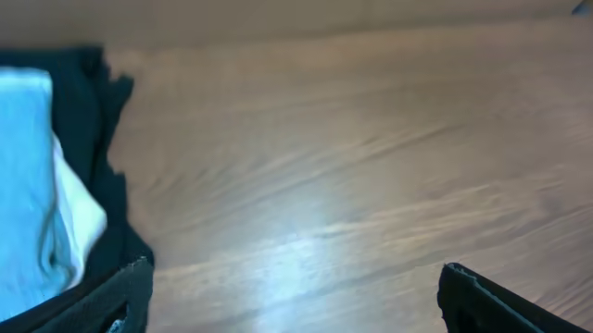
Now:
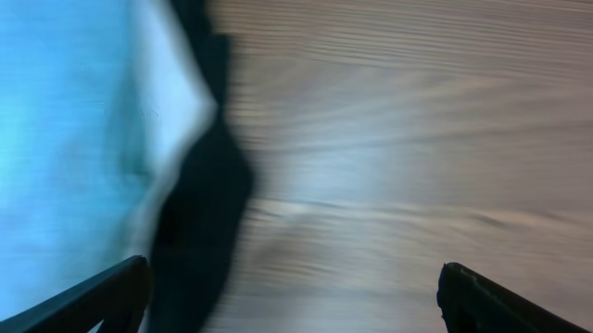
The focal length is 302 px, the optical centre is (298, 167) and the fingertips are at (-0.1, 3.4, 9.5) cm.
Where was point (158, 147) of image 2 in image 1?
[73, 249]
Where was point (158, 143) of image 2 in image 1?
[73, 247]
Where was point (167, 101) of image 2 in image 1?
[76, 219]
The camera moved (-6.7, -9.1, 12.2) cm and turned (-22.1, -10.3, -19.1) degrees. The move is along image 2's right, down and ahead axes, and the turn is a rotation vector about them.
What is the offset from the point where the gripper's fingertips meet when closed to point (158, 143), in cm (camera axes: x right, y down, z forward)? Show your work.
Match in image 1: (73, 247)
Lens distortion: small
With the camera's turn undone = (73, 247) rotated by (22.1, 10.3, 19.1) degrees = (151, 66)
Parallax in y = 66 - 143 = -77 px
Pixels from centre = 66 - 167 = -101 px
Depth = (focal length * move down - pixels from centre * move ahead) / parallax = (302 * (-9.1) - (-101) * 12.2) / (-77) = (-2748.2 - (-1232.2)) / (-77) = -1516 / (-77) = 19.7 cm
Right of the camera = (x - centre x) * depth / focal length = (158 - 298) * 19.7 / 302 = -9.1 cm
Down from the camera = (y - centre y) * depth / focal length = (143 - 167) * 19.7 / 302 = -1.6 cm
Offset = (right, down, depth) - fingertips = (-9.1, -1.6, 19.7) - (-0.1, 3.4, 9.5) = (-9.0, -5.0, 10.2) cm
Between the fingers? no
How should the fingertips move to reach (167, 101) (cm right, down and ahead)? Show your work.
Match in image 1: (76, 219)
Lens distortion: small
With the camera's turn undone = (76, 219) rotated by (22.1, 10.3, 19.1) degrees = (156, 40)
Parallax in y = 40 - 101 = -61 px
Pixels from centre = 40 - 167 = -127 px
Depth = (focal length * move down - pixels from centre * move ahead) / parallax = (302 * (-9.1) - (-127) * 12.2) / (-61) = (-2748.2 - (-1549.4)) / (-61) = -1198.8 / (-61) = 19.7 cm
Right of the camera = (x - centre x) * depth / focal length = (167 - 298) * 19.7 / 302 = -8.5 cm
Down from the camera = (y - centre y) * depth / focal length = (101 - 167) * 19.7 / 302 = -4.3 cm
Offset = (right, down, depth) - fingertips = (-8.5, -4.3, 19.7) - (-0.1, 3.4, 9.5) = (-8.4, -7.7, 10.2) cm
Between the fingers? no
